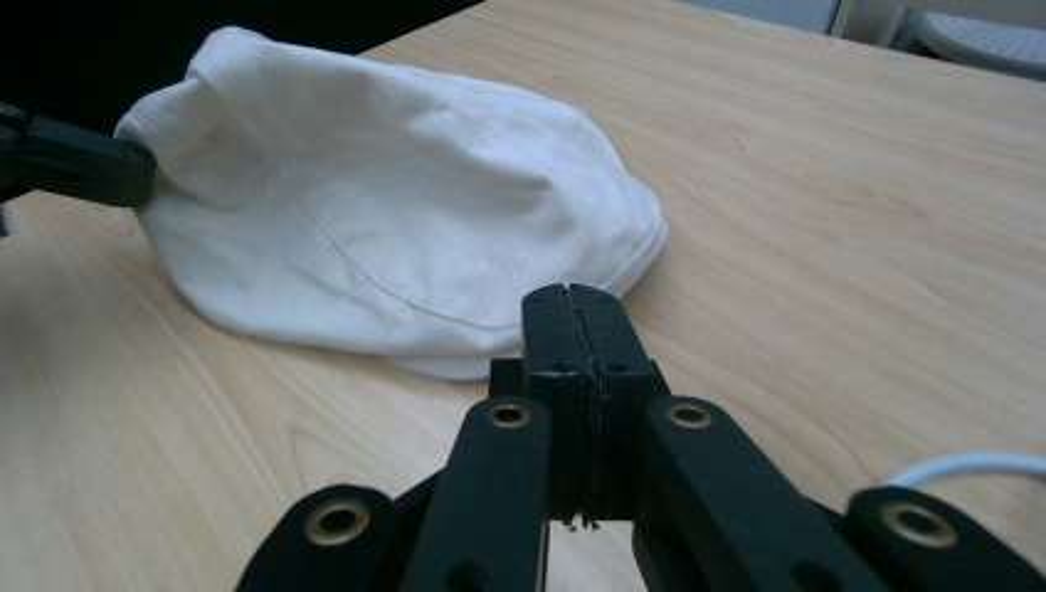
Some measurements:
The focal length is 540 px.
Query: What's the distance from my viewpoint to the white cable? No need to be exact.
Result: 17 centimetres.
